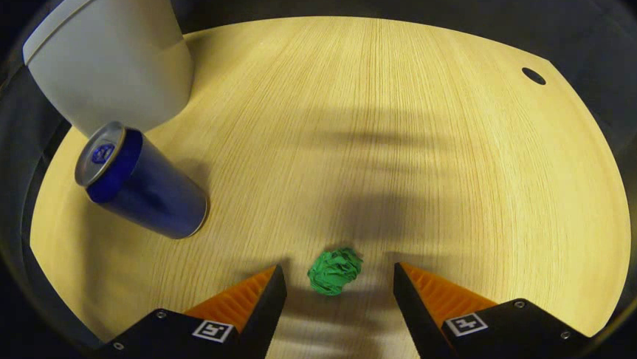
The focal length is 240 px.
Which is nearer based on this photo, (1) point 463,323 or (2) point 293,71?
(1) point 463,323

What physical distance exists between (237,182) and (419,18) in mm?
440

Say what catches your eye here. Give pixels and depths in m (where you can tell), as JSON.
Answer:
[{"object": "blue pop can", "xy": [140, 183]}, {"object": "bin", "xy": [108, 70]}, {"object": "green crumpled paper ball", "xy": [334, 271]}, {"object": "wooden desk", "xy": [418, 139], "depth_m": 0.206}]

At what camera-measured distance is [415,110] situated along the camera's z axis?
0.739ft

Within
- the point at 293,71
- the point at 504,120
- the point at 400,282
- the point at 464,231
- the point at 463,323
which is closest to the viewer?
the point at 463,323

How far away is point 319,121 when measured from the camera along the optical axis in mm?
227

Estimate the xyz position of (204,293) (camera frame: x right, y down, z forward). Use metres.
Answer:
(-0.094, 0.107, 0.157)

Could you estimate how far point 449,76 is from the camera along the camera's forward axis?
24.9 cm

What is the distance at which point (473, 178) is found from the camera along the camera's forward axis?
180 millimetres

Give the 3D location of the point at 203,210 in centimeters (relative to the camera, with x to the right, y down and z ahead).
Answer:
(-9.8, 3.1, 18.3)

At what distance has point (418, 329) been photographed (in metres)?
0.085

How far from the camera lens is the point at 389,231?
16.8 cm

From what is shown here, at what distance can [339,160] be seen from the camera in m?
0.202

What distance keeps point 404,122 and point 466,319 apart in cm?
20.1

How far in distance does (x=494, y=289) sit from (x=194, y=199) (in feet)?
0.846

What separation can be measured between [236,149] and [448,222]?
205 mm

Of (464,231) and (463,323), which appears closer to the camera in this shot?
(463,323)

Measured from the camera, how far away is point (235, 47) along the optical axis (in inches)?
12.91
